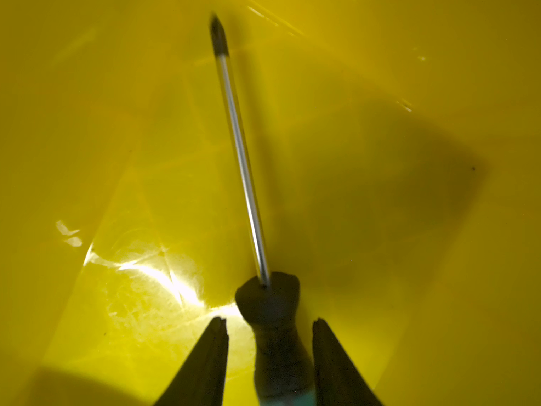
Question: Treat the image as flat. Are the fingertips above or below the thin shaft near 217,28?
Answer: below

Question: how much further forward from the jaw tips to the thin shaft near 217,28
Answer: around 4.4 centimeters

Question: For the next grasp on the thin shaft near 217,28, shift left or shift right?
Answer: left

